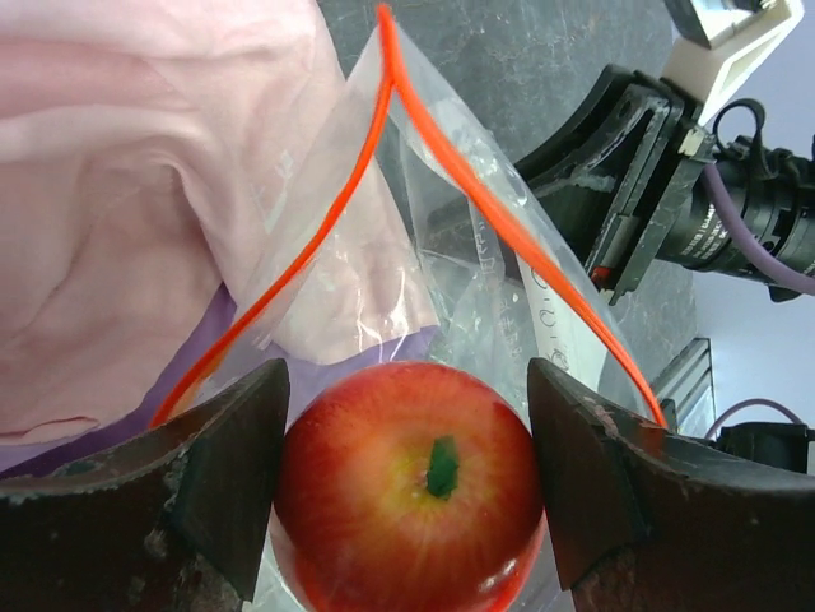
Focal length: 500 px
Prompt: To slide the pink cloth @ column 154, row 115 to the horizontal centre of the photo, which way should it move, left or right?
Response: right

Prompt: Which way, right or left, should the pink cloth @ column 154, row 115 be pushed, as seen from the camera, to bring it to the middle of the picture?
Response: right

